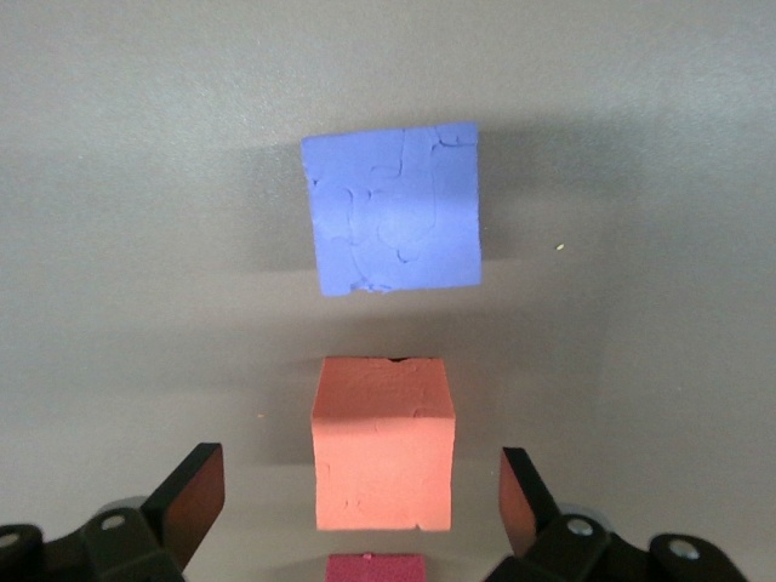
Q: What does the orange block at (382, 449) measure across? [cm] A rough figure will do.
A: 6 cm
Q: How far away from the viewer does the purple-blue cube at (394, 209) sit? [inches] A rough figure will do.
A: 7 in
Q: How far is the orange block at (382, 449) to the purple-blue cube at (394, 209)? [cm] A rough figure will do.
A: 10 cm
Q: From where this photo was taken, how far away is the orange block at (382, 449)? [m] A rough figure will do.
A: 0.20 m
